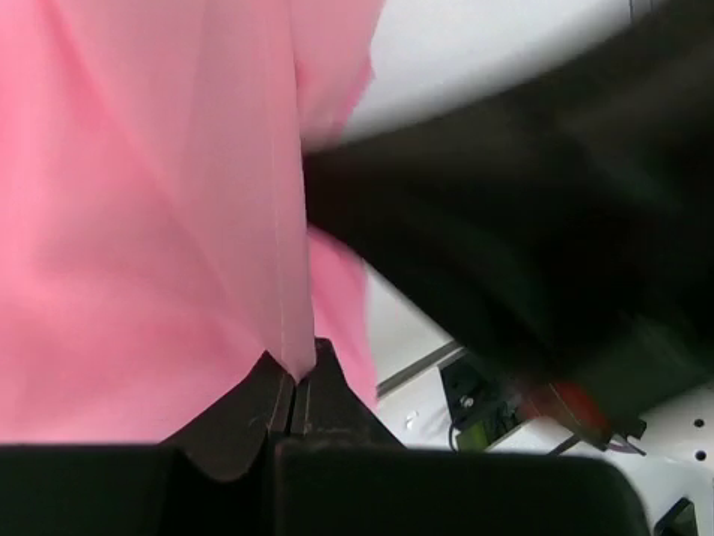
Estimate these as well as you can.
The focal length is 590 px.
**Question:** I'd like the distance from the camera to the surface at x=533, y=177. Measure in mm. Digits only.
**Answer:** 119

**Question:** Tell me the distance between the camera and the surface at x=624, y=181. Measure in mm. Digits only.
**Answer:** 110

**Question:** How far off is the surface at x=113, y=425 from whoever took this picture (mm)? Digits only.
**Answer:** 274

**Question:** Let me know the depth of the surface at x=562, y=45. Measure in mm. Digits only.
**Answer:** 523

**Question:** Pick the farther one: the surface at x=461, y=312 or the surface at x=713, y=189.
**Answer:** surface at x=461, y=312

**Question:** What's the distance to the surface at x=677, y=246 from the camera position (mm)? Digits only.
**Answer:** 111

